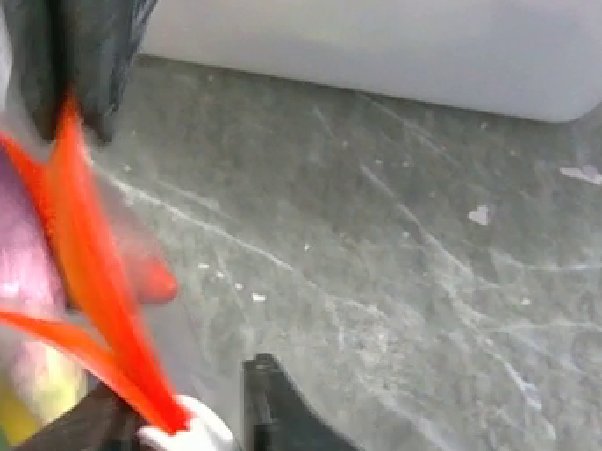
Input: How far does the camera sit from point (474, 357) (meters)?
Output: About 0.379 m from the camera.
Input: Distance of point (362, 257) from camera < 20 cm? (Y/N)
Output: N.
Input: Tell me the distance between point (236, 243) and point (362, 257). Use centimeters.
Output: My estimate is 6.5 cm.
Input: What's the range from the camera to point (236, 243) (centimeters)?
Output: 38.2 cm.
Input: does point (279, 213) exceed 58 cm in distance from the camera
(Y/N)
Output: N.
